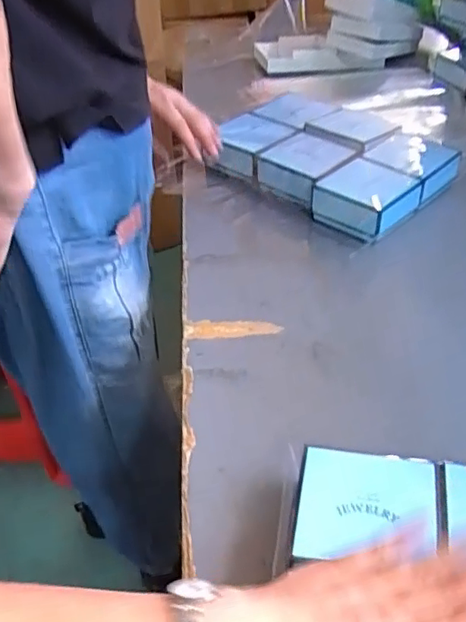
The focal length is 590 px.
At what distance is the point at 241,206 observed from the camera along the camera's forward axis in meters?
0.828

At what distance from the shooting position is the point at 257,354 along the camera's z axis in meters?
0.598

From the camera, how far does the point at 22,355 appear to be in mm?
717

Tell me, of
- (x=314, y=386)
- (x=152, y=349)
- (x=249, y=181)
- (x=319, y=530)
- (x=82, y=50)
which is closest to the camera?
(x=319, y=530)

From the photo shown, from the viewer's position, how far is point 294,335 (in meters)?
0.617

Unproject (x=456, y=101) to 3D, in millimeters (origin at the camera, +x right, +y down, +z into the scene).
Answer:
(407, -367, 1132)

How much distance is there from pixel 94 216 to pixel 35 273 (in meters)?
0.088

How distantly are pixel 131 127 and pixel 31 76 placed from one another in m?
0.147

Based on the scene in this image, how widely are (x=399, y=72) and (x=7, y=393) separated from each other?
3.880 feet

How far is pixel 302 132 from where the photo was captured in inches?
35.24

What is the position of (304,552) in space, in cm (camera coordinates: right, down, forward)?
(4.6, 15.6, 35.5)

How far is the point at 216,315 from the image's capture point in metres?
0.653

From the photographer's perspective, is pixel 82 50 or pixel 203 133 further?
pixel 203 133

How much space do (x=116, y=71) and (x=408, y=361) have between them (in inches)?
15.41

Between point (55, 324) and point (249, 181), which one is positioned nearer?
point (55, 324)

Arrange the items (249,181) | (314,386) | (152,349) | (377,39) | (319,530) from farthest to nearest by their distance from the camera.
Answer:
(377,39) → (249,181) → (152,349) → (314,386) → (319,530)

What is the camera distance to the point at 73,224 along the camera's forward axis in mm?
614

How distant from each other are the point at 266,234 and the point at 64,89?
1.069 ft

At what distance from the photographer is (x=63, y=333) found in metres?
0.656

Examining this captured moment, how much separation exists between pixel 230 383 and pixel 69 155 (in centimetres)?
25.0

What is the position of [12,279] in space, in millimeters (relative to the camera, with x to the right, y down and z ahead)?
(-218, -27, 614)

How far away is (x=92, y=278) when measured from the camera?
0.639 meters

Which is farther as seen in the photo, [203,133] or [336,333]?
[203,133]
